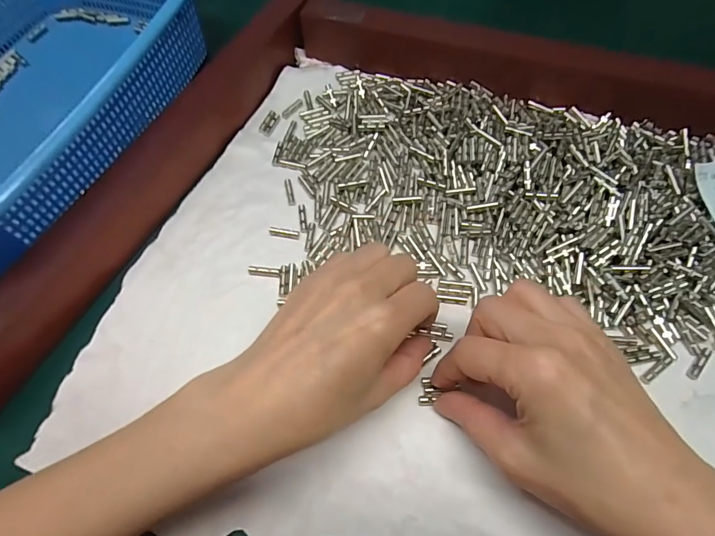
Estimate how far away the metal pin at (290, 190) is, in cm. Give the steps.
Edges: (287, 179), (292, 205)
Physical size ≈ 1.9 cm
Size in the image = √((292 - 287)² + (205 - 179)²) = 26 px
Focal length ≈ 410 px
Depth = focal length × physical size / size in the image = 410 × 1.9 / 26 = 30.0 cm
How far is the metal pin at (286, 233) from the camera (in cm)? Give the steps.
Edges: (269, 230), (300, 235)
Physical size ≈ 2.1 cm
Size in the image = √((300 - 269)² + (235 - 230)²) = 31 px
Depth = focal length × physical size / size in the image = 410 × 2.1 / 31 = 27.8 cm
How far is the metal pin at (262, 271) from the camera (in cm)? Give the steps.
Edges: (247, 269), (280, 273)
Physical size ≈ 2.1 cm
Size in the image = √((280 - 247)² + (273 - 269)²) = 33 px
Depth = focal length × physical size / size in the image = 410 × 2.1 / 33 = 26.1 cm
